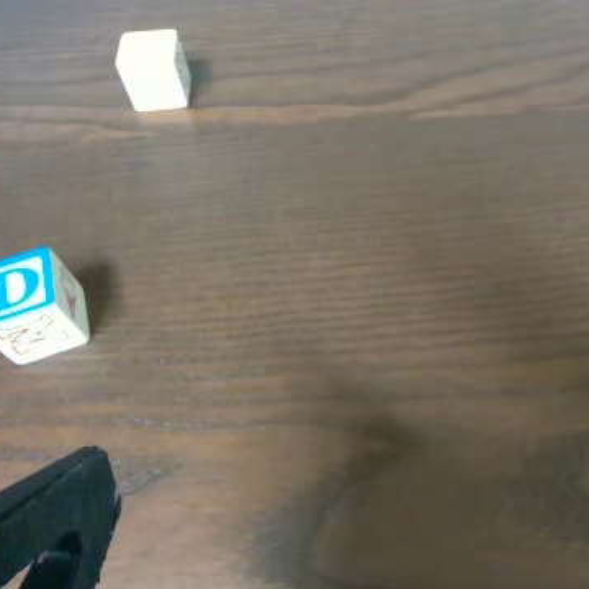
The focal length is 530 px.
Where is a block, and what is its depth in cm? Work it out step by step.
Location: (30, 319)
Opposite edges: (10, 257), (43, 357)
Span in pixels = sqrt((43 - 10)^2 + (357 - 257)^2) = 105 px
Real span: about 4.1 cm
Depth = focal length * real span / span in pixels = 530 * 4.1 / 105 = 20.7 cm
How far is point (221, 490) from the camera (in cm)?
18.6
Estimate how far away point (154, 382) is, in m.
0.21
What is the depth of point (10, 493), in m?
0.08
